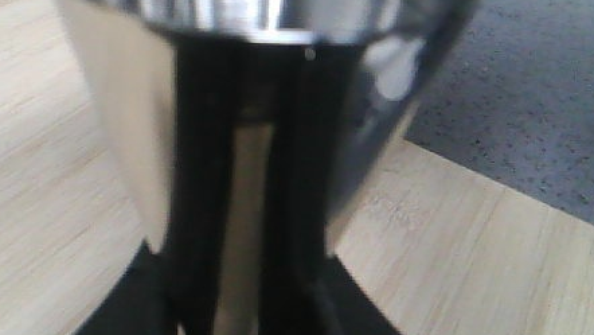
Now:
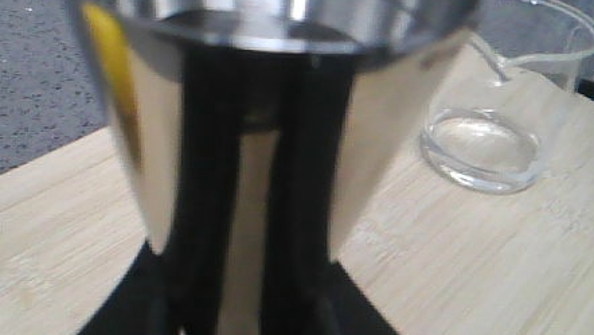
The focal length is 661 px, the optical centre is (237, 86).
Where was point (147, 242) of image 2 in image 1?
on the gripper
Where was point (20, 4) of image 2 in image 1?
out of view
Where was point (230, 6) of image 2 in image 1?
moved
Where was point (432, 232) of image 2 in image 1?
out of view
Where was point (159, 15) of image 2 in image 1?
moved
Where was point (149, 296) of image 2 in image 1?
on the gripper
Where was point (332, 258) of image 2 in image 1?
on the gripper
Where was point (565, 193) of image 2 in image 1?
hidden
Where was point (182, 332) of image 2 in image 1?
on the gripper
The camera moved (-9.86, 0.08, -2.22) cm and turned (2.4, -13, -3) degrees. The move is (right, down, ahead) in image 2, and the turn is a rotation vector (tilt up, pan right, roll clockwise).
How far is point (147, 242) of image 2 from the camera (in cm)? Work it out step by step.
Match in image 1: it moves with the camera, so can't triangulate
Depth by eye ≈ 9.4 cm
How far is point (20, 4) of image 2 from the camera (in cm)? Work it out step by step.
Match in image 1: out of view, so can't triangulate
Depth by eye ≈ 38.1 cm
